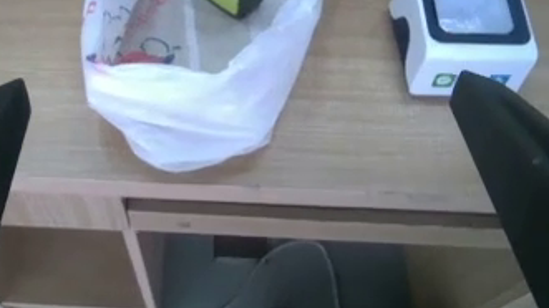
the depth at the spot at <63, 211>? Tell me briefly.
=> Its depth is about 20.3 inches.
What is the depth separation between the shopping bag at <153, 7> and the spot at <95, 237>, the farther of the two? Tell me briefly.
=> Depth difference is 18.8 inches.
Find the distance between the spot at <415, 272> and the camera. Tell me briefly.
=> Depth: 45.7 inches.
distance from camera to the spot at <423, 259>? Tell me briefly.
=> It's about 44.2 inches away.
